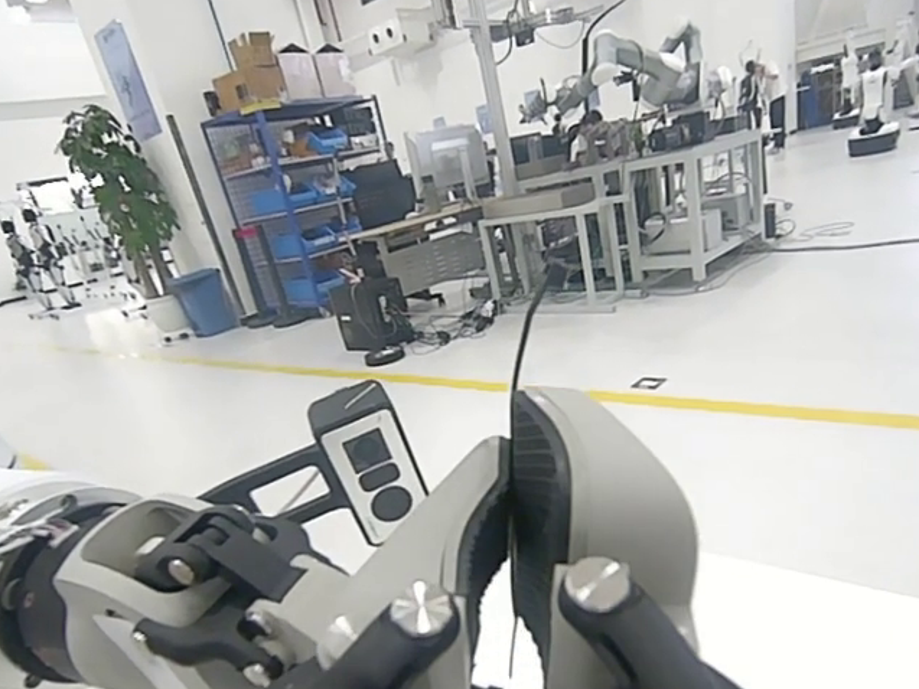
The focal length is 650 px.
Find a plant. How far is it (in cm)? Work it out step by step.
Location: (101, 149)
Edge pixels: (99, 215), (158, 177)
Size in pixels = √((158 − 99)² + (215 − 177)²) = 70 px
True size ≈ 54.3 cm
Depth = focal length × true size / size in pixels = 650 × 54.3 / 70 = 504.2 cm
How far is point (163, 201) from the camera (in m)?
5.034
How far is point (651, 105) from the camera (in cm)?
372.8
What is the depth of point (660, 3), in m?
5.955
